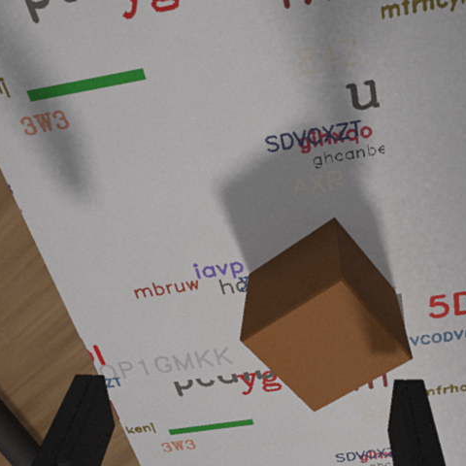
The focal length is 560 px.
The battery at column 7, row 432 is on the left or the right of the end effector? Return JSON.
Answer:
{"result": "left"}
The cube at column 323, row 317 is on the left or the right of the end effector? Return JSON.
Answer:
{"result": "right"}
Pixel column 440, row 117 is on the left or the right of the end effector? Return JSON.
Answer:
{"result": "right"}
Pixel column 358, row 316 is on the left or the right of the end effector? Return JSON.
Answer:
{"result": "right"}
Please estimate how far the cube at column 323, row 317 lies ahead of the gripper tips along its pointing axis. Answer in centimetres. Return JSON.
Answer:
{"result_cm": 1.3}
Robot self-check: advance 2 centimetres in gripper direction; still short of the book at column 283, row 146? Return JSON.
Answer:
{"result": true}
